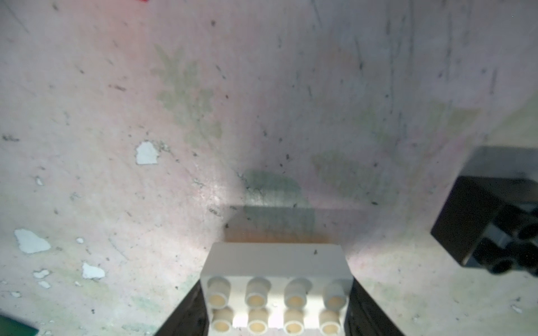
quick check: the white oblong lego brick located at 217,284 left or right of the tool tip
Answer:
left
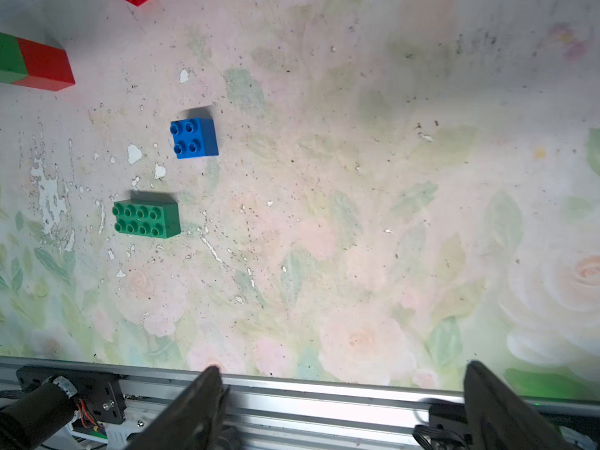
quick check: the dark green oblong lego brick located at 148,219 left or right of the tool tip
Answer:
left
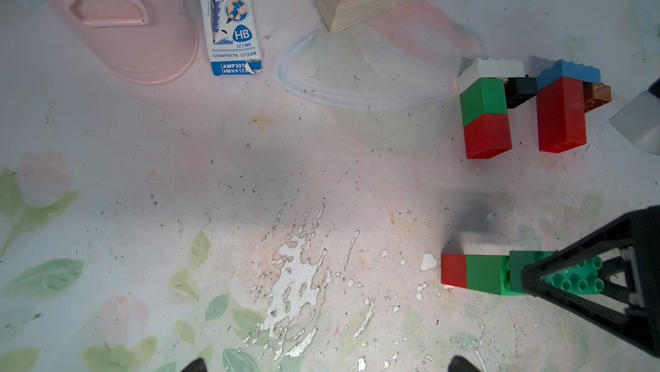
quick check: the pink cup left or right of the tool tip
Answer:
left
